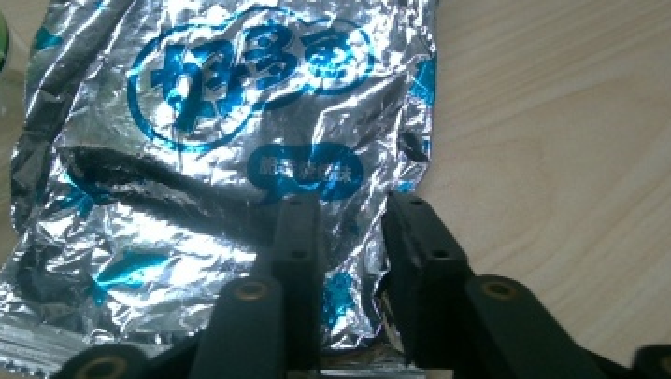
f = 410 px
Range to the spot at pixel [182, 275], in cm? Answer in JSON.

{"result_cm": 8.6}

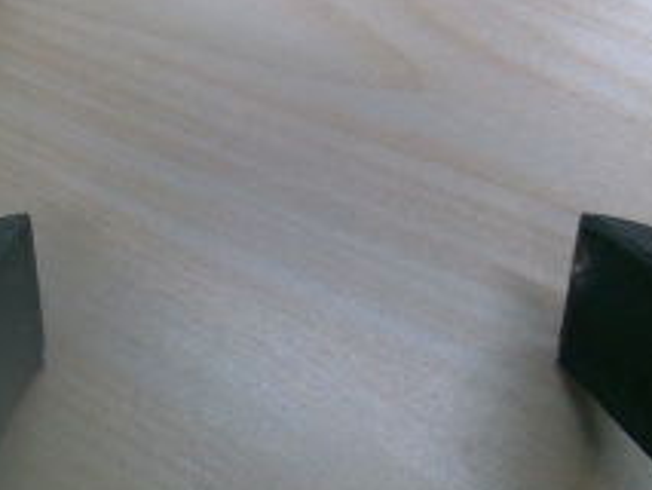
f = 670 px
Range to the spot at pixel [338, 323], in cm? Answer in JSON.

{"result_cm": 12.2}

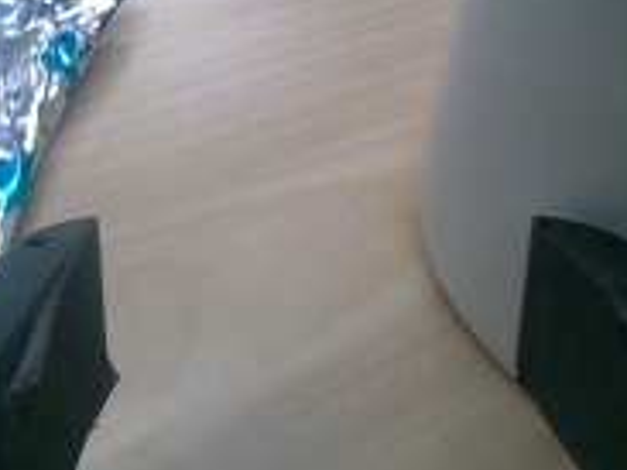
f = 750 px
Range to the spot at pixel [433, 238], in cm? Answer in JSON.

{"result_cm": 15.3}

